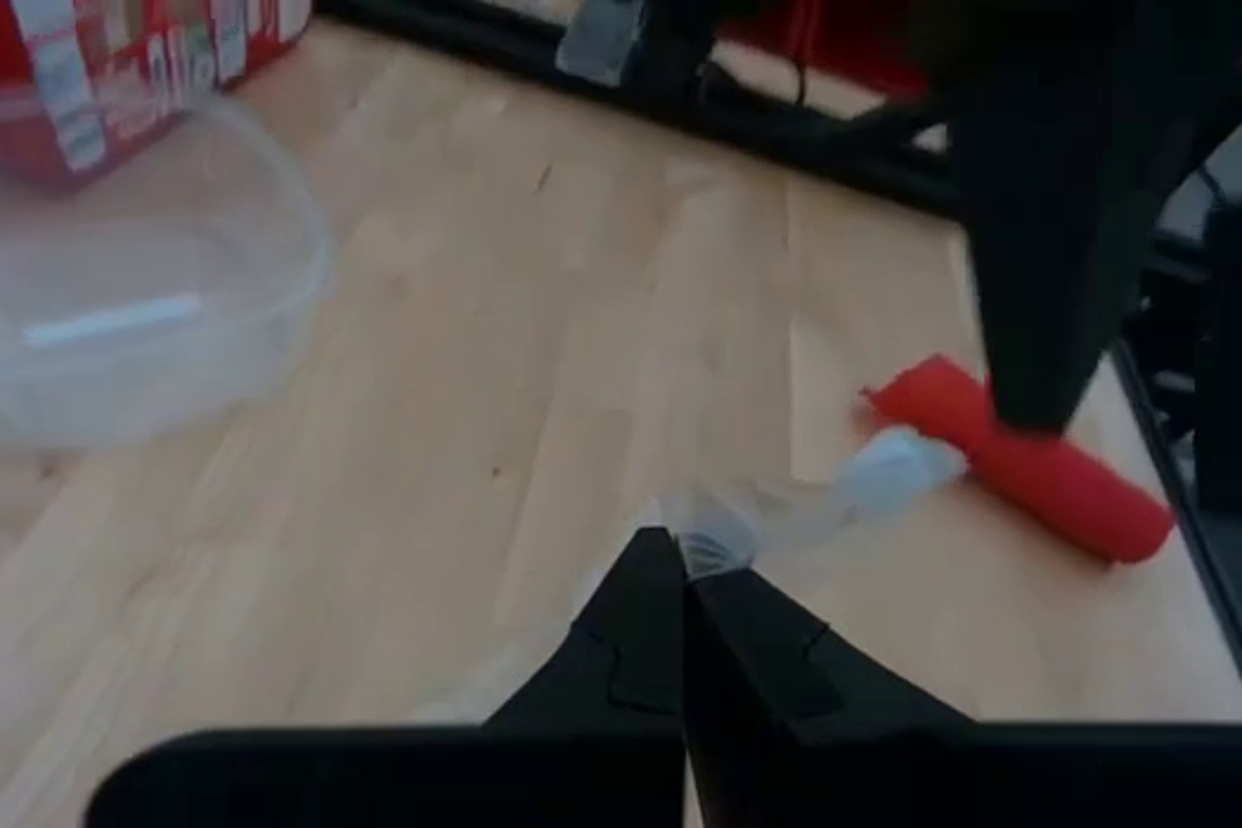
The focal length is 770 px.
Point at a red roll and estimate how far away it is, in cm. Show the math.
Location: (1039, 471)
Endpoints: (899, 377), (1156, 549)
Span in pixels = √((1156 - 899)² + (549 - 377)²) = 309 px
Physical span ≈ 15.4 cm
Depth = focal length · physical span / span in pixels = 770 · 15.4 / 309 = 38.4 cm
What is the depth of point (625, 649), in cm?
7.0
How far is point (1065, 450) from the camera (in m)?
0.399
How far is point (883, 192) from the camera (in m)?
0.587
